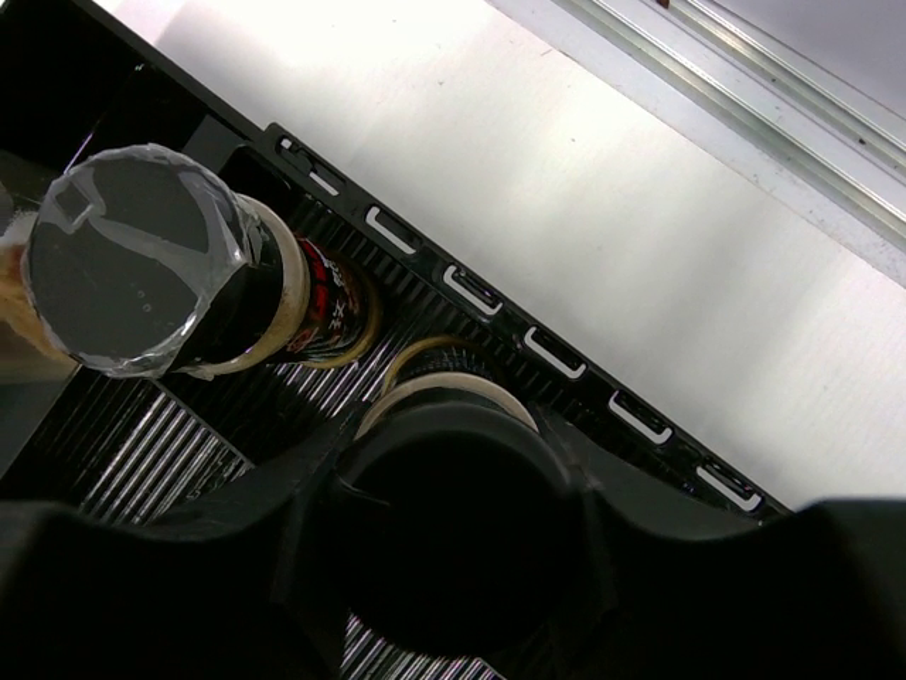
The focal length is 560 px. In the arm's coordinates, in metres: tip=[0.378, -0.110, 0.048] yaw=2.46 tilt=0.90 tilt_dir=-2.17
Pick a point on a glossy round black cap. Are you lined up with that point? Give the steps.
Glossy round black cap: pixel (450, 516)
Going straight down, the gripper lands at: (448, 415)
Gap right in the picture ≈ 0.007 m
Gap up in the picture ≈ -0.011 m
Picture right, in the arm's axes = (cos(yaw), sin(yaw)) = (cos(2.46), sin(2.46)) = (-0.777, 0.630)
Picture up, in the arm's axes = (-sin(yaw), cos(yaw)) = (-0.630, -0.777)
Move = gap right × picture right + gap up × picture up = 0.007 × (-0.777, 0.630) + (-0.011) × (-0.630, -0.777) = (0.001, 0.013) m
New position = tip + move = (0.378, -0.110) + (0.001, 0.013) = (0.379, -0.097) m
Distance to move = √(0.001² + 0.013²) = 0.013 m
Lined up (within 0.02 m)? 0.013 < 0.02, so yes
